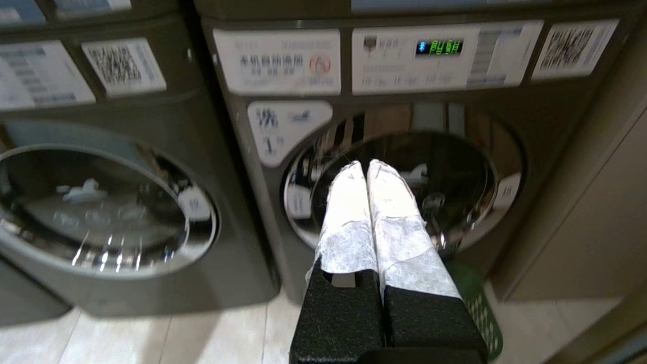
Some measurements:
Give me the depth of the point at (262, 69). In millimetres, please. 577 millimetres
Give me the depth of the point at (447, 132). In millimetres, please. 678 millimetres
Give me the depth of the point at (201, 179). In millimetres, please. 794 millimetres
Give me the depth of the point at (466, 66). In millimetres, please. 561 millimetres
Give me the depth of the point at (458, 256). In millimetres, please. 978 millimetres
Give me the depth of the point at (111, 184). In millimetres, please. 792 millimetres
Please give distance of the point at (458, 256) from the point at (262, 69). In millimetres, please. 718 millimetres
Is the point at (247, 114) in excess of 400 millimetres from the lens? yes
